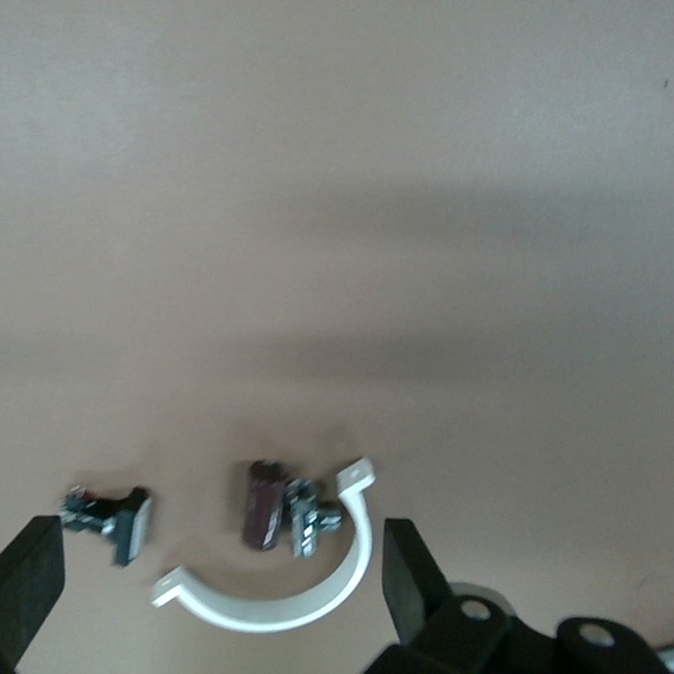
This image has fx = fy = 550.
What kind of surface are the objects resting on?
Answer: A plain, smooth beige-grey surface
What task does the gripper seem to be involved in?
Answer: Picking up small parts
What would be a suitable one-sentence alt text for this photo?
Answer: A white curved bracket and a few small hardware pieces lie on a plain surface near the black jaws of a gripper.
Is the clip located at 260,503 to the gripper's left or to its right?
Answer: Right
